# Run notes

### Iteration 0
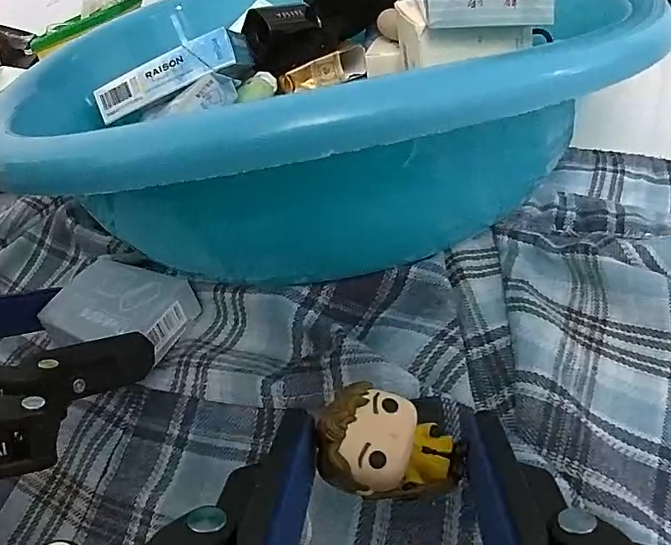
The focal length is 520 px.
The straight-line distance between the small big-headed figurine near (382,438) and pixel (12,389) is 11 centimeters.
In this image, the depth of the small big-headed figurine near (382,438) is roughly 11 centimeters.
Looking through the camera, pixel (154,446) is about 17 centimeters away.

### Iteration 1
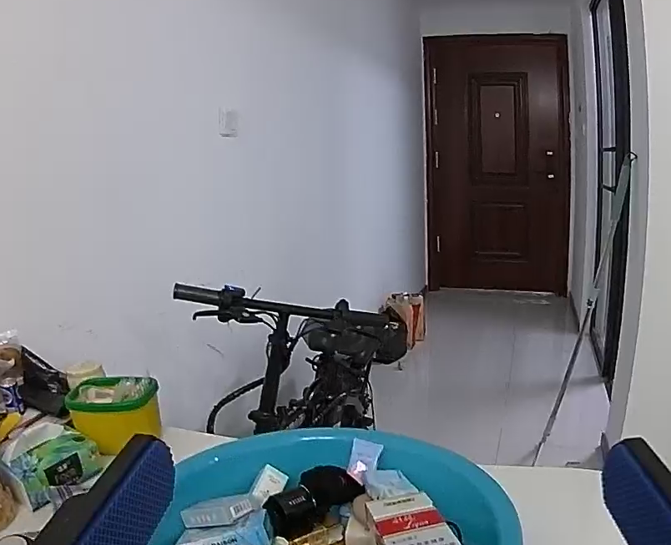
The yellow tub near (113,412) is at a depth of 66 centimeters.
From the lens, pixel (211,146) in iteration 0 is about 11 centimeters away.
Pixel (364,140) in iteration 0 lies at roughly 11 centimeters from the camera.
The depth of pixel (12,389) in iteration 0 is 13 centimeters.
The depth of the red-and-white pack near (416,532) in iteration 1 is 37 centimeters.
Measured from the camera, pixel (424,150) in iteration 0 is 14 centimeters away.
